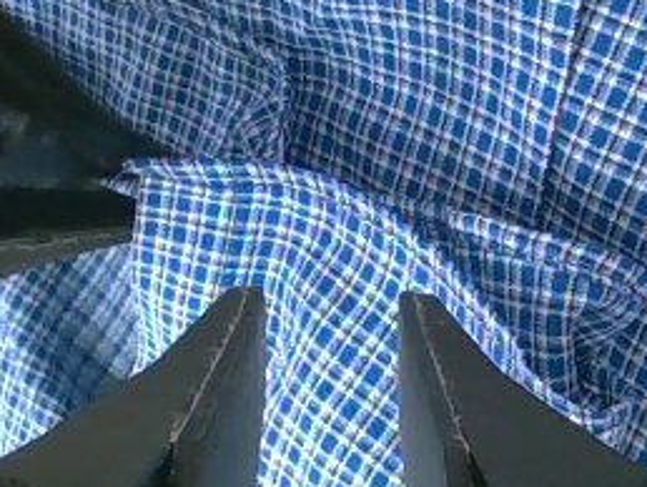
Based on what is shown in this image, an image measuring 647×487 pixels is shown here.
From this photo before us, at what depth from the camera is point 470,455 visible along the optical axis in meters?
0.083

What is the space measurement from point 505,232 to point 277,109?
0.072 meters

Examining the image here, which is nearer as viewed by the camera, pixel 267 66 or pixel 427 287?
pixel 427 287

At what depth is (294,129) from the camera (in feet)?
0.843

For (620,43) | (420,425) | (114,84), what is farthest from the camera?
(114,84)

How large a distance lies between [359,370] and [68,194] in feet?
0.276

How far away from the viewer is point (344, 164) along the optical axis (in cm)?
24.9

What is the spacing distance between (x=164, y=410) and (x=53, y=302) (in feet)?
0.696

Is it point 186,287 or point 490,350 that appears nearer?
point 490,350

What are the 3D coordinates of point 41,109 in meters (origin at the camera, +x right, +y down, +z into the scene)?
(-0.072, -0.034, 0.250)

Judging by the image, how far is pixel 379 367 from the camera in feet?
0.723

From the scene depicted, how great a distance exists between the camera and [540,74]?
20.3 centimetres

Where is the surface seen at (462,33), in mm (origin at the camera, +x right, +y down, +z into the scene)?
(31, -46, 213)

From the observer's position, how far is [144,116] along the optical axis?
0.278 meters

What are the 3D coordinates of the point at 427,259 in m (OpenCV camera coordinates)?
(0.022, 0.003, 0.212)

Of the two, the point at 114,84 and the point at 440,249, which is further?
the point at 114,84

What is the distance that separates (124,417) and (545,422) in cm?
4.0

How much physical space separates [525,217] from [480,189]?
13 millimetres

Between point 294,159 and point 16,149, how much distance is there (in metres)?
0.074

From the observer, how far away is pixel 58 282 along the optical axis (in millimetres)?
296

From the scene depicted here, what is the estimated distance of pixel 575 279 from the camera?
0.206 metres

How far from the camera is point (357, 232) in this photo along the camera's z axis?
0.734 ft

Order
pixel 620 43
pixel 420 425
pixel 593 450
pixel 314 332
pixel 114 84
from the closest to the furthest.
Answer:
pixel 593 450, pixel 420 425, pixel 620 43, pixel 314 332, pixel 114 84
